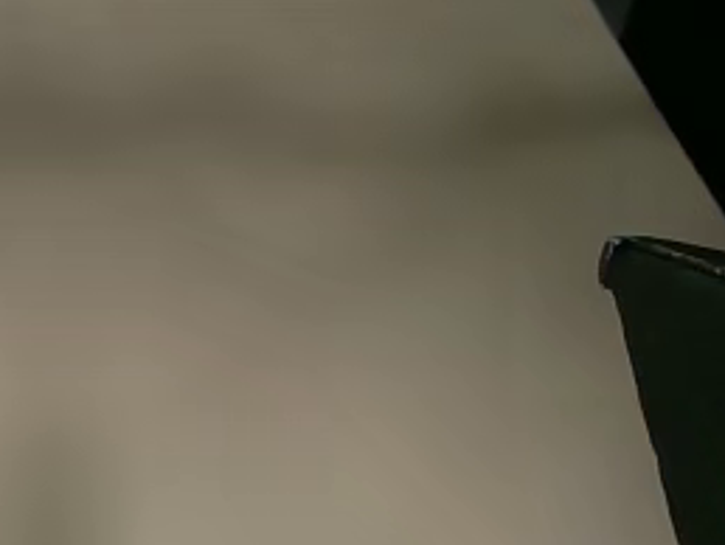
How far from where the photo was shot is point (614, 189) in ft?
0.961

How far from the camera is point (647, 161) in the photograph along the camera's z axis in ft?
0.992

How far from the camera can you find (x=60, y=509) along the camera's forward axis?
8.53 inches

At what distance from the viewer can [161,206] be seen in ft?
0.872

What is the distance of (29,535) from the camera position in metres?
0.212

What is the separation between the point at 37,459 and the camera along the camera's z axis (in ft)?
0.727

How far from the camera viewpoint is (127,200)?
265 millimetres

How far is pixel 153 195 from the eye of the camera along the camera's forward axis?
0.268 m
